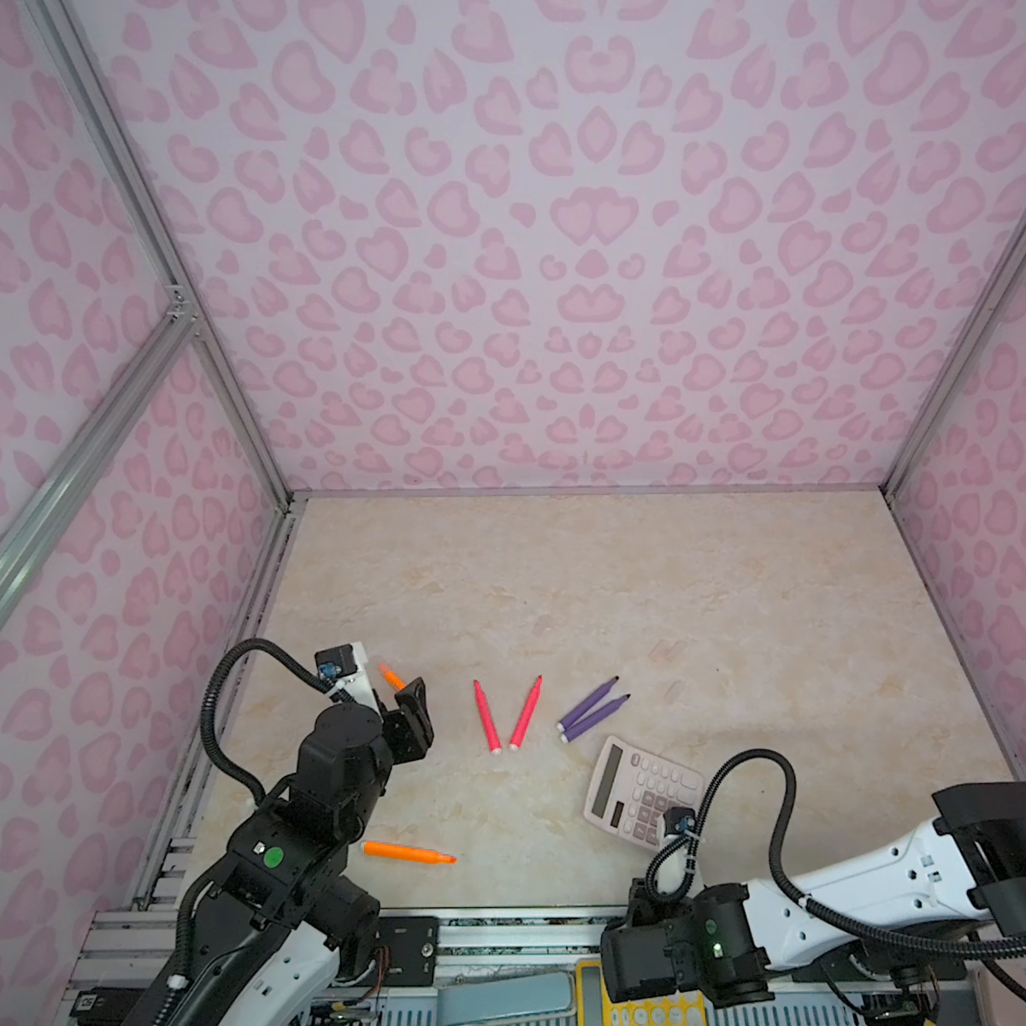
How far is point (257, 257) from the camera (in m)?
0.92
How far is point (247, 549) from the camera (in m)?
1.17
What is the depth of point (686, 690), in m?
0.96
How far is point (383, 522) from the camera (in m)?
1.20
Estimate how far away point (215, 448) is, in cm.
105.7
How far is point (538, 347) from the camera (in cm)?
104.2
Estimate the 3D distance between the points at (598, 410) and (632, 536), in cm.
23.4
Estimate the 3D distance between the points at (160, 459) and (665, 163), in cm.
81.4
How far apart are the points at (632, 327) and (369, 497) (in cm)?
58.3
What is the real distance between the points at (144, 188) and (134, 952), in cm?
94.5
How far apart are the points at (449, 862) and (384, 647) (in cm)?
34.8
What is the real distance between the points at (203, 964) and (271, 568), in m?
0.78
